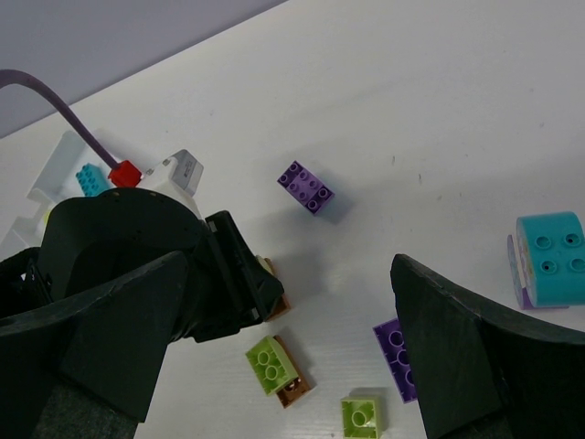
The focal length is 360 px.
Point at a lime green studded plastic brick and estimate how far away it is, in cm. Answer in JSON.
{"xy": [269, 360], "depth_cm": 35.1}
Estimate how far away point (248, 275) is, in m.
0.29
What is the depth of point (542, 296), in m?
0.23
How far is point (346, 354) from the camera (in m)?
0.35
